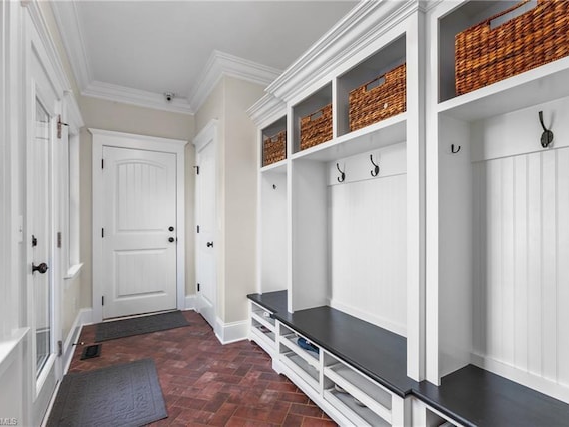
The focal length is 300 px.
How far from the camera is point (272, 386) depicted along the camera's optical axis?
7.13 feet

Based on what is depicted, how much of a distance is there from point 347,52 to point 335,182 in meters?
0.94

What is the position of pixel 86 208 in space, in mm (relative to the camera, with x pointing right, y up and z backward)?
(-2258, 53, -3557)

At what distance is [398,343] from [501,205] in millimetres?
934

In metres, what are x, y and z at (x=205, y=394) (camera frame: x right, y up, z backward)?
(-0.54, -1.24, -2.10)

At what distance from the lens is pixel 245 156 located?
3.08 metres

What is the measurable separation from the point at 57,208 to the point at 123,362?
1.36 m

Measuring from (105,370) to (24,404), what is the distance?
1.07m

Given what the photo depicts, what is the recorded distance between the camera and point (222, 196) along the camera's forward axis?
2997 millimetres

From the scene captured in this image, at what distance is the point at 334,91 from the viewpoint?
6.22ft

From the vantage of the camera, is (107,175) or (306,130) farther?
(107,175)

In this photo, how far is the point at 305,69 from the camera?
6.75 feet

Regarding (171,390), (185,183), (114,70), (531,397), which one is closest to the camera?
(531,397)

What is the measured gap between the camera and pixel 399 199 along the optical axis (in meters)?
1.88

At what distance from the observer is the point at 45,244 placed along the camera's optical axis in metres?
2.09

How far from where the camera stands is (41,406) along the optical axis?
6.04 ft

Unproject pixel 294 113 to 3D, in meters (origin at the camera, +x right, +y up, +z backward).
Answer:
(0.08, 0.78, -2.37)

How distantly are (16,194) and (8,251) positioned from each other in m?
0.27

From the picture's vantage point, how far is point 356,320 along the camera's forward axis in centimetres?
212

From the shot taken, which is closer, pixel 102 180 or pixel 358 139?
pixel 358 139

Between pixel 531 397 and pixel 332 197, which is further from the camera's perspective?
pixel 332 197

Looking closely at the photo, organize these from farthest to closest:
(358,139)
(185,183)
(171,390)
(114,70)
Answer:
(185,183) → (114,70) → (171,390) → (358,139)

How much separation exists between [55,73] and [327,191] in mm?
2147
